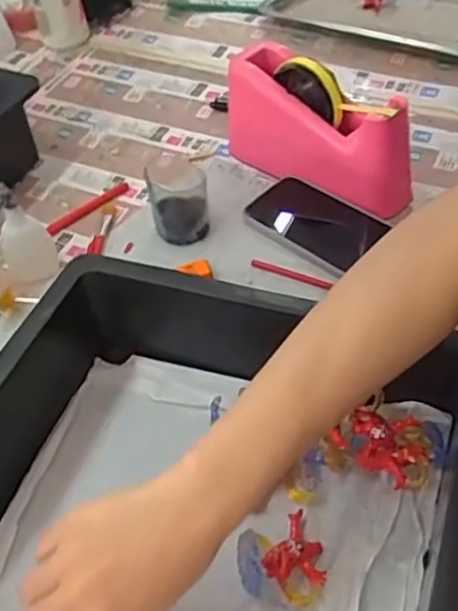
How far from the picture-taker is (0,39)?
0.913 metres

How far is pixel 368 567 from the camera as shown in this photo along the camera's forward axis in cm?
41.1

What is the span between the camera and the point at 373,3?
0.938 metres

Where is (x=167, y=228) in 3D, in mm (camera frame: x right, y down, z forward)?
(-58, -73, 628)

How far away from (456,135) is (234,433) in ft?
1.655

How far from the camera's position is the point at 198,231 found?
2.057ft

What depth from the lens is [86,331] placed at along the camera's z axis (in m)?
0.533

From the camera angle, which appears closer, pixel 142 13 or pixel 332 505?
pixel 332 505

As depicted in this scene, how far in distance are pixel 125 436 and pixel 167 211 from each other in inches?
8.92

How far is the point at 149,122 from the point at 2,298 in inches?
12.07

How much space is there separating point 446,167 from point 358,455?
0.355 meters

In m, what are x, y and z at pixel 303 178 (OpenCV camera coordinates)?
(0.074, -0.125, 0.656)

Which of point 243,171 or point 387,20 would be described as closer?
point 243,171

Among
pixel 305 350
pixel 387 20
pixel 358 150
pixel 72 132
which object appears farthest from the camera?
pixel 387 20

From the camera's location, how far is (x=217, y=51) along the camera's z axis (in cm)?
87.1

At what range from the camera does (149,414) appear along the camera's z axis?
19.81 inches

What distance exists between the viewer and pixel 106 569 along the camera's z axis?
1.072ft

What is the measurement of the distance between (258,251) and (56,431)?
24.0 cm

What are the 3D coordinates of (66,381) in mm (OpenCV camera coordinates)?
(-132, 62, 542)

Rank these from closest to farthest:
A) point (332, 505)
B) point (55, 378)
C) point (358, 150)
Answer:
1. point (332, 505)
2. point (55, 378)
3. point (358, 150)

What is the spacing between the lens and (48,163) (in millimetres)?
748

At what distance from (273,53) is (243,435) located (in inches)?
17.86

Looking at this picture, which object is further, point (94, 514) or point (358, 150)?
point (358, 150)
